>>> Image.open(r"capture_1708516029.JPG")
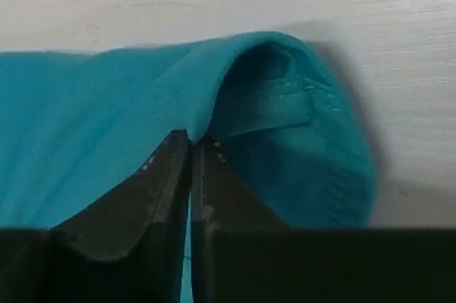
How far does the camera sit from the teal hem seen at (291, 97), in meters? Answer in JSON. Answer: {"result_m": 0.148}
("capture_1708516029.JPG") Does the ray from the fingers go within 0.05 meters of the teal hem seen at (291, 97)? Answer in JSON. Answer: {"result": true}
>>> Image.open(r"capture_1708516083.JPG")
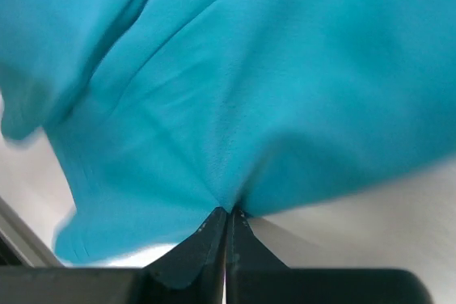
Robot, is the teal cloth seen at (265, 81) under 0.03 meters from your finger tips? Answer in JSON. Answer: {"result": false}
